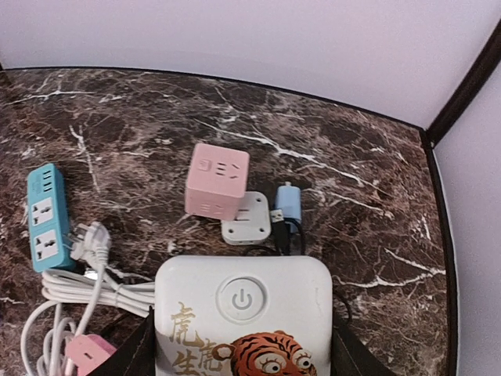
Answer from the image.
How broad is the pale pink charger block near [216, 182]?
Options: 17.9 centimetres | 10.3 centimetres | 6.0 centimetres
6.0 centimetres
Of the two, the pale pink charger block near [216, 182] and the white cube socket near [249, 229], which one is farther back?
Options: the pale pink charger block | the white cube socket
the white cube socket
